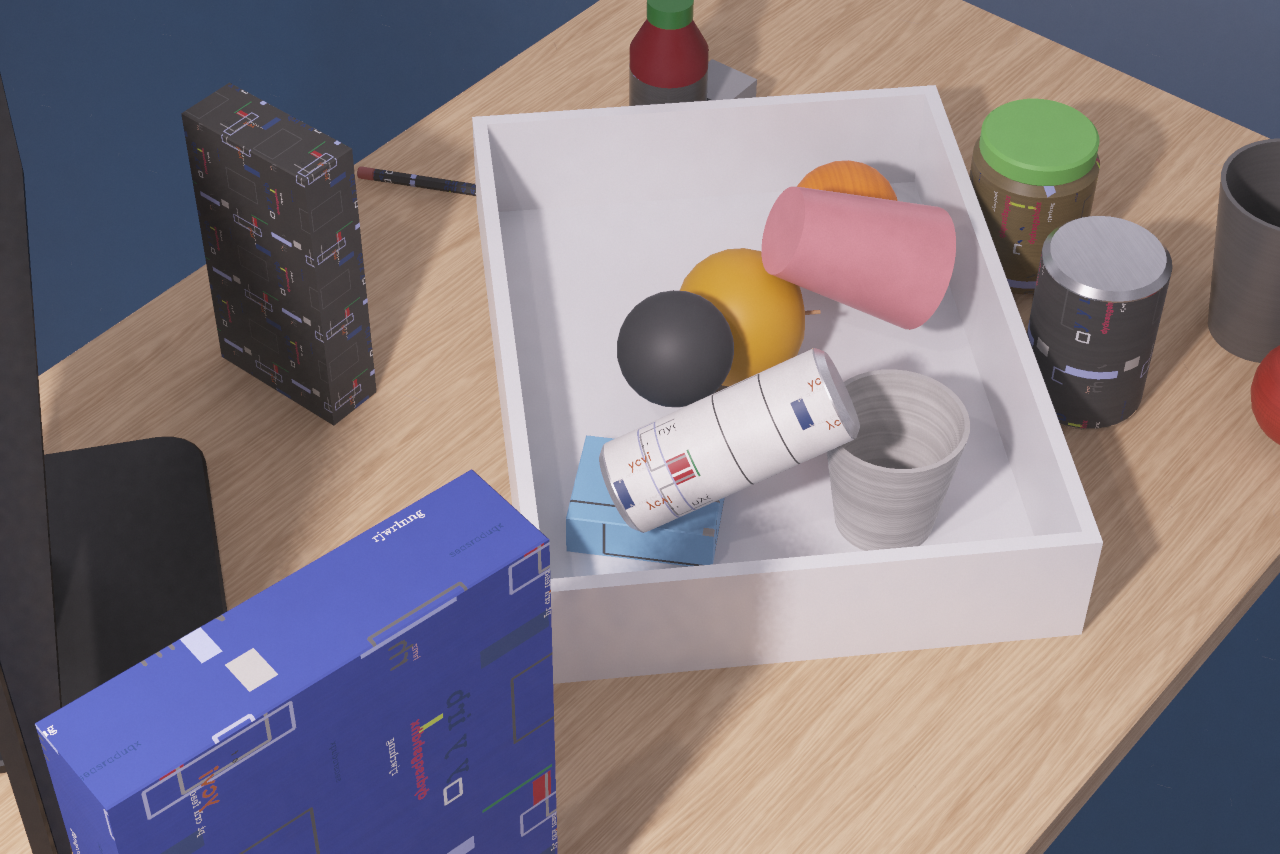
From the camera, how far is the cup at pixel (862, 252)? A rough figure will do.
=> 4 ft.
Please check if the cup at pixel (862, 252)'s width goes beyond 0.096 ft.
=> Yes.
